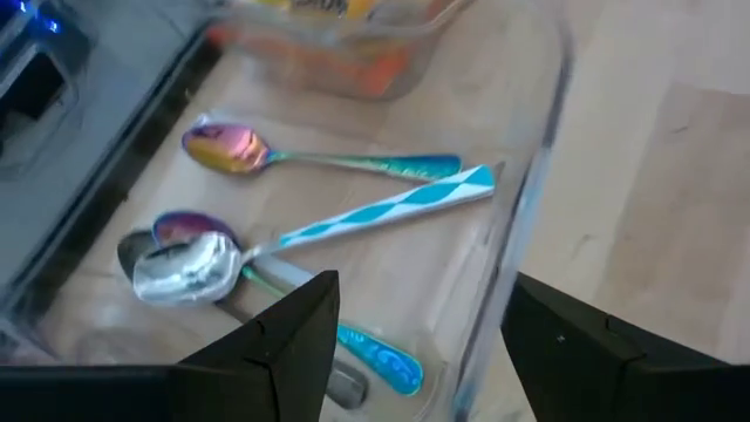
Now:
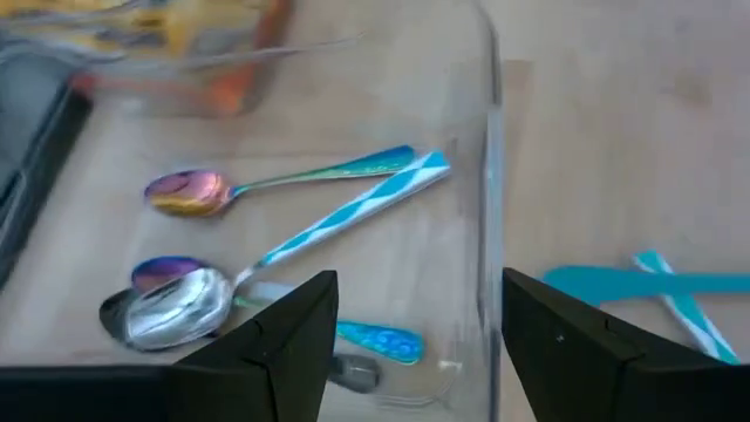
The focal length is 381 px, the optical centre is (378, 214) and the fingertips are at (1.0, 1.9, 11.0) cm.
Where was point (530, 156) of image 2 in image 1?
out of view
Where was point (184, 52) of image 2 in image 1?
[361, 20]
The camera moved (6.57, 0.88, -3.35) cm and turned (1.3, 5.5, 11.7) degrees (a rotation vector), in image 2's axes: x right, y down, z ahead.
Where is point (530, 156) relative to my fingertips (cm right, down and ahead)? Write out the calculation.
In image 1: out of view, so can't triangulate
Estimated depth ≈ 21.9 cm
Right of the camera = (x − centre x) × depth ÷ focal length = (530 − 378) × 21.9 ÷ 381 = 8.7 cm
Down from the camera = (y − centre y) × depth ÷ focal length = (156 − 214) × 21.9 ÷ 381 = -3.3 cm
From the fingertips = (right, down, depth) − fingertips = (8.7, -3.3, 21.9) − (1.0, 1.9, 11.0) = (7.7, -5.2, 10.9) cm
Is that point where the fingertips would close? no
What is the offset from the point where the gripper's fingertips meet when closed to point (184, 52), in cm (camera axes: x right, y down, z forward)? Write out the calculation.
In image 1: (361, 20)
Lens distortion: small
Without the rotation = (361, 20) rotated by (-1.3, -5.5, -11.7) degrees = (286, 39)
Disparity in x = 286 − 184 = 102 px
Pixels from centre = 286 − 378 = -92 px
Depth = (focal length × move right − pixels from centre × move ahead) ÷ disparity = (381 × 6.57 − (-92) × (-3.35)) ÷ 102 = (2503.17 − 308.2) ÷ 102 = 2194.97 ÷ 102 = 21.5 cm
Right of the camera ≈ -11.1 cm
Down from the camera ≈ -9.3 cm
From the fingertips = (right, down, depth) − fingertips = (-11.1, -9.3, 21.5) − (1.0, 1.9, 11.0) = (-12.1, -11.2, 10.5) cm
Is that point where the fingertips would close? no
